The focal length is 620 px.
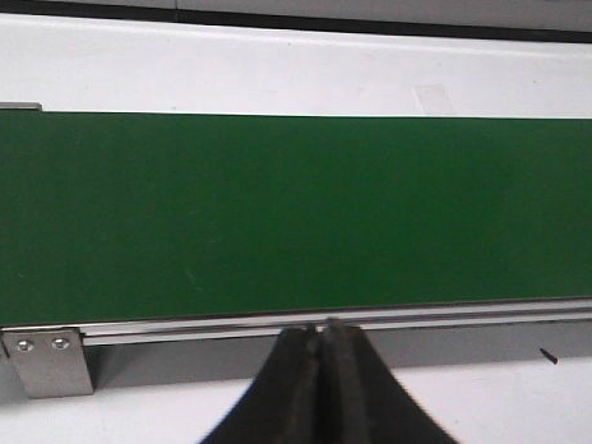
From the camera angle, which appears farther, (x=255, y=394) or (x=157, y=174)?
(x=157, y=174)

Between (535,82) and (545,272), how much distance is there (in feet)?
0.98

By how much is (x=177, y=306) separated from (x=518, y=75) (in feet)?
1.42

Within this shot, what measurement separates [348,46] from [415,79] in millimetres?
72

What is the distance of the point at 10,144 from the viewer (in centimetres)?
36.9

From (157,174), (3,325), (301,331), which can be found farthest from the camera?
(157,174)

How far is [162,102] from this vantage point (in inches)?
20.07

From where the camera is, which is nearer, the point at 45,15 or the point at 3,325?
the point at 3,325

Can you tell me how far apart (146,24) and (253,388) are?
0.54 m

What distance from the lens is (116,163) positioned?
0.37 m

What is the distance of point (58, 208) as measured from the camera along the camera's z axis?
0.34 m

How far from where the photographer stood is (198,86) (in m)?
0.53

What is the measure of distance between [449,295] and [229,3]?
1.220ft

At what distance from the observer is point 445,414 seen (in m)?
0.36

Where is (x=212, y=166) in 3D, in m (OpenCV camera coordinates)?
(-0.050, -0.033, 0.377)

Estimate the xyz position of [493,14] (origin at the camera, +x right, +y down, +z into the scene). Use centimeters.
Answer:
(19.5, -20.5, 61.5)

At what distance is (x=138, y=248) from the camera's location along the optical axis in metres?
0.33

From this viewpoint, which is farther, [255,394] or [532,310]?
[532,310]

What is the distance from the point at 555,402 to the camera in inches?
14.87

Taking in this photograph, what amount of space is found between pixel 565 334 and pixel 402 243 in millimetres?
146

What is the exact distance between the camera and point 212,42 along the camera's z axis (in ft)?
1.87

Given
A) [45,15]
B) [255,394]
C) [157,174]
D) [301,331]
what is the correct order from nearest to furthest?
[255,394], [301,331], [157,174], [45,15]

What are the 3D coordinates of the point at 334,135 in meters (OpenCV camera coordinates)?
(0.025, -0.056, 0.407)
